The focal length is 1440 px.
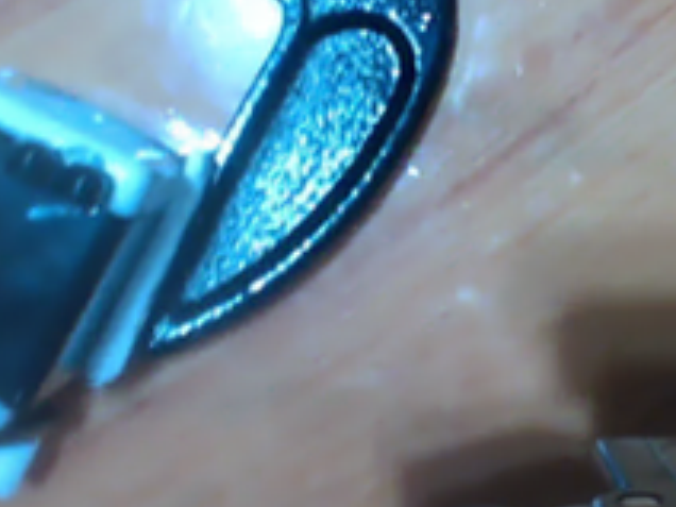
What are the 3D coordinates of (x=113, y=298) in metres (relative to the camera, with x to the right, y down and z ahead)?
(-0.050, 0.010, 0.324)

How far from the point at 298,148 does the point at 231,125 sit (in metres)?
0.02

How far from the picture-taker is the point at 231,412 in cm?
38.0

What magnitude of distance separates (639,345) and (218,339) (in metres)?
0.11

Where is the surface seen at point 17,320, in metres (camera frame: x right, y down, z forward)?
(-0.064, 0.013, 0.296)

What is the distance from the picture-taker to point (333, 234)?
363mm

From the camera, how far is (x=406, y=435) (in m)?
0.38

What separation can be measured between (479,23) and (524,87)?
0.80 inches

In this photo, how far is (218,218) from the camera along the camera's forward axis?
14.21 inches

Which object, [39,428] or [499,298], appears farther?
[499,298]

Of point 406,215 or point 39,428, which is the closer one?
point 39,428

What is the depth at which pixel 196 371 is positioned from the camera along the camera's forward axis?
1.246ft

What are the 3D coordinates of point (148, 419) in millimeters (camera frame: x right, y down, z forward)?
(-49, 43, 381)

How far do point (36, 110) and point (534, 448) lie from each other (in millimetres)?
160

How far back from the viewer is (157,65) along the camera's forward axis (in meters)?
0.37

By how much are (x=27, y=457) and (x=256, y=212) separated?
0.08 meters

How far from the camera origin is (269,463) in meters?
0.38

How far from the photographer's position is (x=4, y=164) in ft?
0.95

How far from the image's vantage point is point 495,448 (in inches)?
14.84
